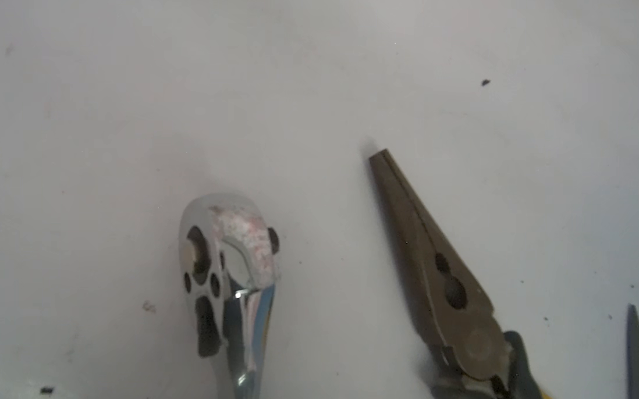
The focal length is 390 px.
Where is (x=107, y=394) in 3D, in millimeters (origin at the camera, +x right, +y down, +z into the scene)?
(-53, 46, 88)

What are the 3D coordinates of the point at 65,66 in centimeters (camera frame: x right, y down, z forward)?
(-7.0, -3.4, 9.8)

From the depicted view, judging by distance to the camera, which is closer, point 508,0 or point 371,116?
point 371,116

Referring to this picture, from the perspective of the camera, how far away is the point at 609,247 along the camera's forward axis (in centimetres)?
17.4

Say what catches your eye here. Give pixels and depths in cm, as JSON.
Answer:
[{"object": "small chrome ratchet", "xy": [233, 254], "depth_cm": 8.6}, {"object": "yellow-handled pliers", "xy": [474, 345], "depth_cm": 12.4}]

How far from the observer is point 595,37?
0.635 feet

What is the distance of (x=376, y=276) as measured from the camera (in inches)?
5.02

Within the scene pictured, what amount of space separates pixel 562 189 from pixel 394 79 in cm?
7.7

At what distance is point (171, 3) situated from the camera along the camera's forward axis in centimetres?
11.4

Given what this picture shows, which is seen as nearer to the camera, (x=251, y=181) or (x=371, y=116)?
(x=251, y=181)

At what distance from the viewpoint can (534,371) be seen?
0.148 meters

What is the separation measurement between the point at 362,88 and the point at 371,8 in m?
0.029

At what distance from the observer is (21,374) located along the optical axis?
8.0 centimetres

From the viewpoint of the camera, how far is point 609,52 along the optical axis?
0.195m

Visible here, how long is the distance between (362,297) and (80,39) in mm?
108

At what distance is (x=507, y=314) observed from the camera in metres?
0.147

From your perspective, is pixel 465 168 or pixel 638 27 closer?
pixel 465 168

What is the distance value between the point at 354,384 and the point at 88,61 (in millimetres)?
116
